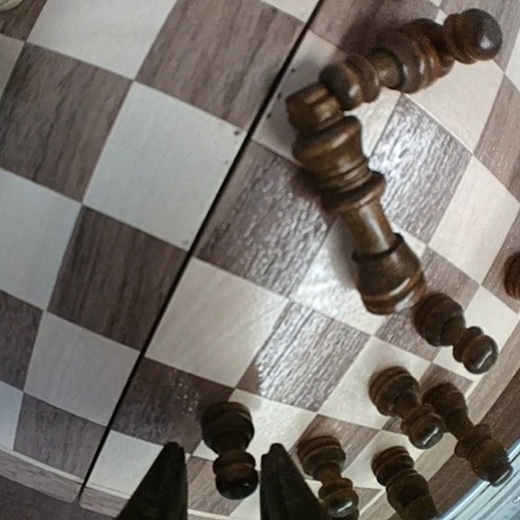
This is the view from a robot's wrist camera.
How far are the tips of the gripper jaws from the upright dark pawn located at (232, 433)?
The upright dark pawn located at (232, 433) is 9mm away.
